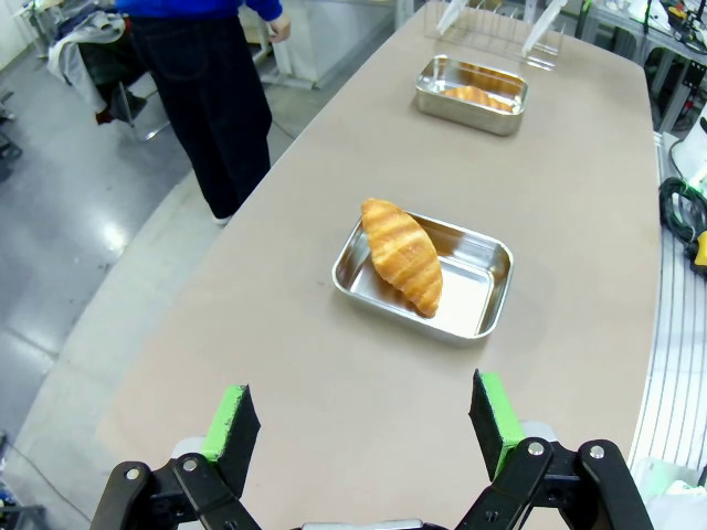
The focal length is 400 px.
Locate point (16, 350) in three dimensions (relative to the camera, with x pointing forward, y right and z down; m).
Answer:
(1.478, -1.713, 0.402)

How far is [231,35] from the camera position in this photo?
0.828 m

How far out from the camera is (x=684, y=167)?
696 millimetres

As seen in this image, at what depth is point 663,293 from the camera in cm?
58.9

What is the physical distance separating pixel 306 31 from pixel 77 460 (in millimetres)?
2327

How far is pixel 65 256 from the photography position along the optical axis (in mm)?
1727

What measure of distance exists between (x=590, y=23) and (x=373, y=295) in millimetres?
1316

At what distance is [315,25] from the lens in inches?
74.03

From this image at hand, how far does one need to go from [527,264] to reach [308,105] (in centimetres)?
189.9

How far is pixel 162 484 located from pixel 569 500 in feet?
0.369

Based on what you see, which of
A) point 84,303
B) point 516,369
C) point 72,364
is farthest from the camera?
point 84,303

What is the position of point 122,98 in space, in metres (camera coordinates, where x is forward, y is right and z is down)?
(1.797, -1.273, -0.943)

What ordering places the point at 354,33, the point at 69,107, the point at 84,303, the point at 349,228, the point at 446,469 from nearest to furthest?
the point at 446,469
the point at 349,228
the point at 84,303
the point at 354,33
the point at 69,107

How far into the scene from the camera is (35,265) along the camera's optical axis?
5.638ft

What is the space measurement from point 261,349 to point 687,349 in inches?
27.90

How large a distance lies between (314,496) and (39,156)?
10.280 feet

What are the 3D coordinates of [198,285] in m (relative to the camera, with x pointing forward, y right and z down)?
(0.502, -0.206, 0.019)

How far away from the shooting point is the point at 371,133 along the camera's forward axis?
0.623 m

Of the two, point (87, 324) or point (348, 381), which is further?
point (87, 324)

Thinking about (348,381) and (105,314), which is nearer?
(348,381)

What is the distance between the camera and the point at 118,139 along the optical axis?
2.143 m

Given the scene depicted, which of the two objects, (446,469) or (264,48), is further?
(264,48)

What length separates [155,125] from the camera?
213.9cm
